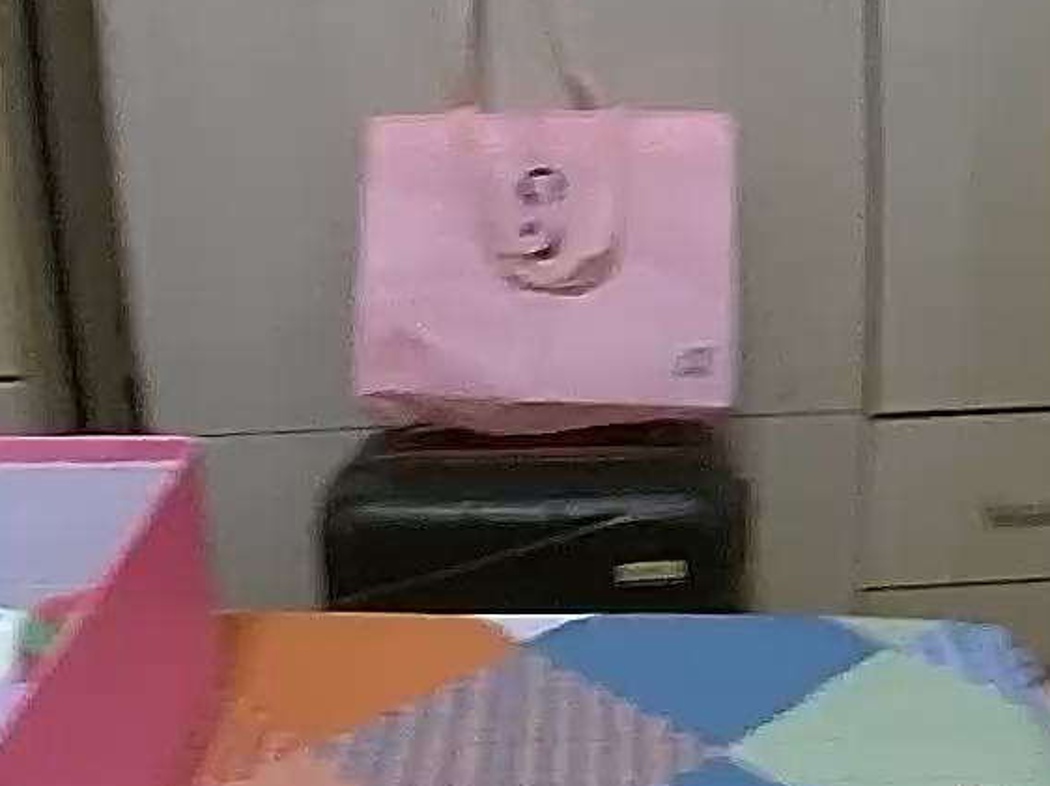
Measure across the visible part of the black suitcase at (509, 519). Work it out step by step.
Actual span ~ 33.9 cm
Opposite edges: (320, 522), (746, 516)
Span in the image = sqrt((746 - 320)**2 + (522 - 516)**2) = 426 px
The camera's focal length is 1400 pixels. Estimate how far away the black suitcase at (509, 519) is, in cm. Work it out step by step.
Depth = focal length * actual span / span in the image = 1400 * 33.9 / 426 = 111.4 cm
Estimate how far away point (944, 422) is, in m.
1.27
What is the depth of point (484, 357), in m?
1.12
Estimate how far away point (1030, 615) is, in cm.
134.9
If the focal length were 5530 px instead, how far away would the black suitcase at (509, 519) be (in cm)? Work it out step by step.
Depth = focal length * actual span / span in the image = 5530 * 33.9 / 426 = 440.1 cm
